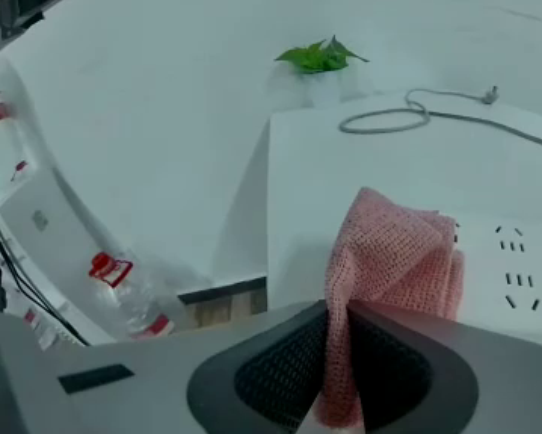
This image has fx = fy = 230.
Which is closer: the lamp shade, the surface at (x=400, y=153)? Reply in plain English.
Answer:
I don't see any lamp shade in this image.
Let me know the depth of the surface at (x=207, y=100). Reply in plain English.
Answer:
The surface at (x=207, y=100) is at a depth of 66 cm.
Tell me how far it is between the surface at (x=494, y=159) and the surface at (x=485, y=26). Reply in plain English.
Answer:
Measured in 3D, the distance from the surface at (x=494, y=159) to the surface at (x=485, y=26) is 79 cm.
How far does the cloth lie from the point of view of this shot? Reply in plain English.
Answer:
The distance between the lens and the cloth is 11 cm.
